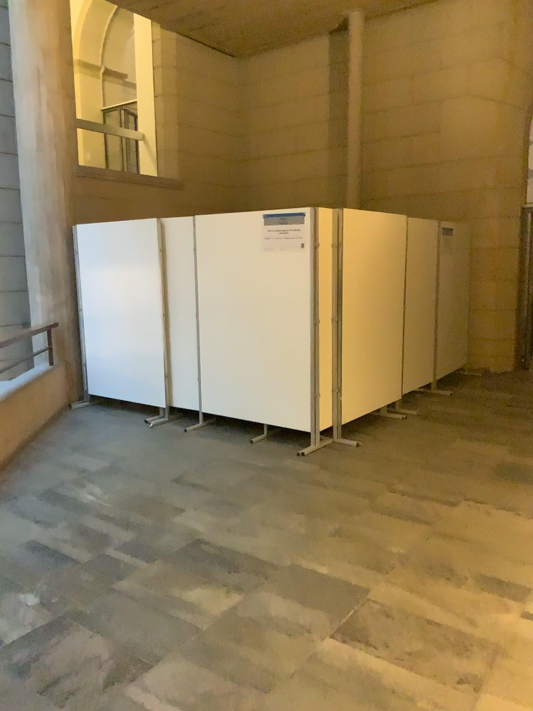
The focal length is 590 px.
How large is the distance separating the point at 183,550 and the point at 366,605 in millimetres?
1038

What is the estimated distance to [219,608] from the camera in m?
2.60

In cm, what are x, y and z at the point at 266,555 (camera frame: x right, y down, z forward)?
(1, 108, 306)

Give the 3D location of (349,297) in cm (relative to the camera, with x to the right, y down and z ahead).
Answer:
(70, -42, 487)

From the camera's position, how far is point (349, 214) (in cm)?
474

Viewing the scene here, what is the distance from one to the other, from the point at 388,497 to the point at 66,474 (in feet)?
7.44

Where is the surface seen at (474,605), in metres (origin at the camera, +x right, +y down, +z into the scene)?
(0.92, 1.13, 2.59)

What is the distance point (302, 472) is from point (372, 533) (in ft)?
3.47

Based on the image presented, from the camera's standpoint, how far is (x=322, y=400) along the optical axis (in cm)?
480

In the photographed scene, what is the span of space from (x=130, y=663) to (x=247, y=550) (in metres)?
0.98

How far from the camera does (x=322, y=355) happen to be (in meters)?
4.72

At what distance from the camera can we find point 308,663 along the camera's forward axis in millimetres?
2227

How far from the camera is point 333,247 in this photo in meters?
4.66

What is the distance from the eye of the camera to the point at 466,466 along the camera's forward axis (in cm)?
427

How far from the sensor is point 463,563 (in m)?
2.94

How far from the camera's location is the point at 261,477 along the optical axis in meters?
4.19

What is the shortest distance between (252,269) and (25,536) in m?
2.66

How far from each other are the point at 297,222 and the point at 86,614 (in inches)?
125
